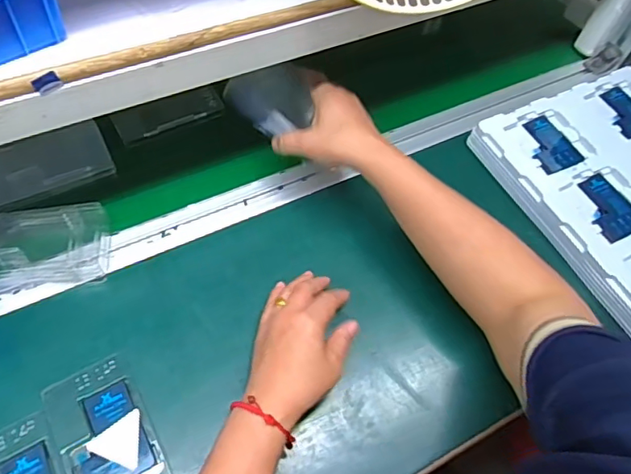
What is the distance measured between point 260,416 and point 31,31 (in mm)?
331

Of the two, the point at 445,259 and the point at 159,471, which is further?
the point at 445,259

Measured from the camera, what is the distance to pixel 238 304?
1.765 feet

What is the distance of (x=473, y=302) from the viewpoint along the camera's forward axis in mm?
511

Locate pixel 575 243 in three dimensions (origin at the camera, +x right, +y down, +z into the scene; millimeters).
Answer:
(282, 6, 586)

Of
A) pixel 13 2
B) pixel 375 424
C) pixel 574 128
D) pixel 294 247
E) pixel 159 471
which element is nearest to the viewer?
pixel 13 2

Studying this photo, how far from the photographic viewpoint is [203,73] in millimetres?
453

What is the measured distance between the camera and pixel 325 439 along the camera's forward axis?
1.594 ft

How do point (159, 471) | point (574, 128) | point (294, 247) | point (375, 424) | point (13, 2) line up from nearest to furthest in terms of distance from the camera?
point (13, 2) → point (159, 471) → point (375, 424) → point (294, 247) → point (574, 128)

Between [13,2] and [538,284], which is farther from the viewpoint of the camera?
[538,284]

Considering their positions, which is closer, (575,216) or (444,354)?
(444,354)

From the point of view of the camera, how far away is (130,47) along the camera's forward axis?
1.267 feet

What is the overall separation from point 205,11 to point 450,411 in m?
0.41

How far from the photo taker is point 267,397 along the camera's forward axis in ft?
1.46

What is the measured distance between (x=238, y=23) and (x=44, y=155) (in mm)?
301

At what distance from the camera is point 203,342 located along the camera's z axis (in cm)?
50.7

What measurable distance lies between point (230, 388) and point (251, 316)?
7.2cm

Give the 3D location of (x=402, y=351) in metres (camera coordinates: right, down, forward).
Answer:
(0.085, 0.111, 0.536)

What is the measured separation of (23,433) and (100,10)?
0.35 metres

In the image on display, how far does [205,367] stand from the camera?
496mm

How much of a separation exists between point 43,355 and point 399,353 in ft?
1.10

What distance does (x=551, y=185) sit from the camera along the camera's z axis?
0.61 meters

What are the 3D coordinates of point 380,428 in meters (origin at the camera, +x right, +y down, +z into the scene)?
(0.058, 0.171, 0.498)
